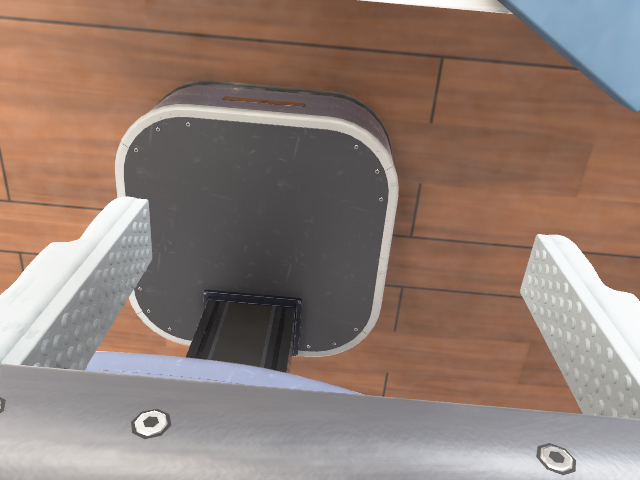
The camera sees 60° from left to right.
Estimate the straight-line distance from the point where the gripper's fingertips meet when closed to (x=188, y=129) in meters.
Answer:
0.78

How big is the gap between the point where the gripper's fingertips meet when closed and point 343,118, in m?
0.76

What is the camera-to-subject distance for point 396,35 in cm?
105.0

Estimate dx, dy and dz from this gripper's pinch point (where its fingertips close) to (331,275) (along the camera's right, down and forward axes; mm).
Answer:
(15, 62, 842)

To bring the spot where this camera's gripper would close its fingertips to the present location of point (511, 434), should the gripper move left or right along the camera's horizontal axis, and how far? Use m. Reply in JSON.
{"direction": "right", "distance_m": 0.019}

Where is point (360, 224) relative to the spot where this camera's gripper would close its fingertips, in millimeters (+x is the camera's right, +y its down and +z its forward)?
(64, -28, 793)

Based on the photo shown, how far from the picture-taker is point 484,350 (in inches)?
54.39

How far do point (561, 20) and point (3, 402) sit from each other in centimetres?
33.4

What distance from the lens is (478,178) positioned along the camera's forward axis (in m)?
1.17

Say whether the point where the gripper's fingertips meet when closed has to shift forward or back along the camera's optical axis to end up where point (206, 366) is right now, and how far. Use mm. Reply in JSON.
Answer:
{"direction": "forward", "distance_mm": 276}

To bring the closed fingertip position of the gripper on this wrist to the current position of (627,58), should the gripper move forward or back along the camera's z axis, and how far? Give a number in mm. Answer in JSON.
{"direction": "forward", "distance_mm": 159}

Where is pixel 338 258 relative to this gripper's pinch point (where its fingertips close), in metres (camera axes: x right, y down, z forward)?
(0.027, 0.031, 0.826)

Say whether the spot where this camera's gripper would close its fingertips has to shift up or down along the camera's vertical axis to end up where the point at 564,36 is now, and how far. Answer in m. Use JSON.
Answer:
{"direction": "up", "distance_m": 0.118}

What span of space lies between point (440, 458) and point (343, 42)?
1070 mm

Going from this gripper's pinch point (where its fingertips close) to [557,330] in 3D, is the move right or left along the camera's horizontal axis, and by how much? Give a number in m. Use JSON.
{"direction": "right", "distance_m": 0.053}

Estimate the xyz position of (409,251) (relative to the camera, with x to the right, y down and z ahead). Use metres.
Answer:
(0.202, 0.026, 1.262)

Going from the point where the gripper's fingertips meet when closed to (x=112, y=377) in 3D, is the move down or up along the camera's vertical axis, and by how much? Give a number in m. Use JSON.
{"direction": "down", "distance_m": 0.017}

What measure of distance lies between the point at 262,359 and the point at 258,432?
83.7 centimetres

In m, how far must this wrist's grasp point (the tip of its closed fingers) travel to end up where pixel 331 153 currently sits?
0.75

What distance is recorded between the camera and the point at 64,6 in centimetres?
105.1
